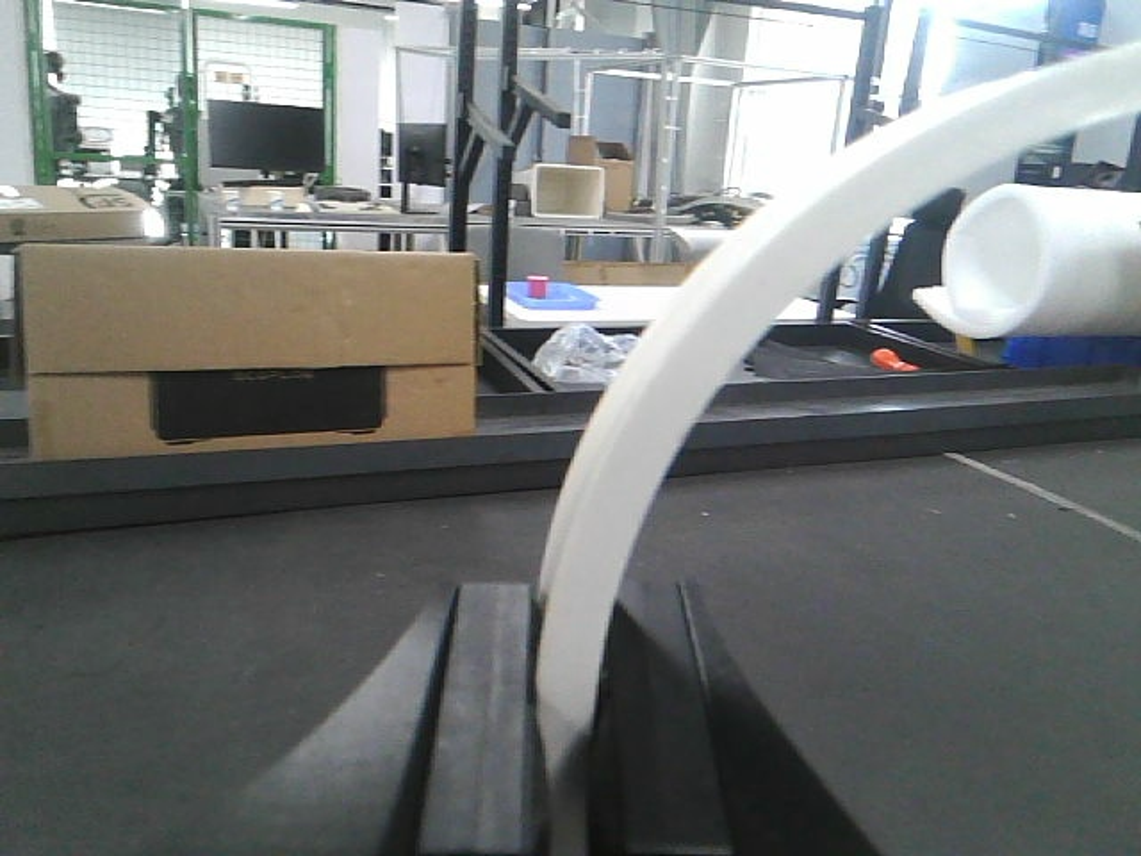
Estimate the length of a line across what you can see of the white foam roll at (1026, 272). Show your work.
True size ≈ 29.4 cm
Edge pixels: (1026, 186), (1026, 337)
Size in the image = 337 − 186 = 151 px
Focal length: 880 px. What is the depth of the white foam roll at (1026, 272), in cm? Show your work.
Depth = focal length × true size / size in the image = 880 × 29.4 / 151 = 171.3 cm
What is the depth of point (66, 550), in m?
0.868
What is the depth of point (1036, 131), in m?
0.089
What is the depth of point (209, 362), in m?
0.917
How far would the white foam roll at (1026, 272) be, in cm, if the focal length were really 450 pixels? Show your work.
Depth = focal length × true size / size in the image = 450 × 29.4 / 151 = 87.6 cm
